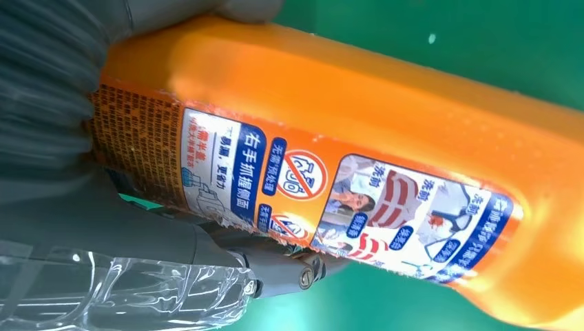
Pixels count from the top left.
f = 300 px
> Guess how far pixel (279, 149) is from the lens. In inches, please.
The camera is 3.3 inches from pixel (279, 149).
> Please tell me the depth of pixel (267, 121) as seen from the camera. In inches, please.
About 3.2 inches from the camera.
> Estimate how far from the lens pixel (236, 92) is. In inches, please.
The depth is 3.2 inches.
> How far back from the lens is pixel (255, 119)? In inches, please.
3.2 inches.
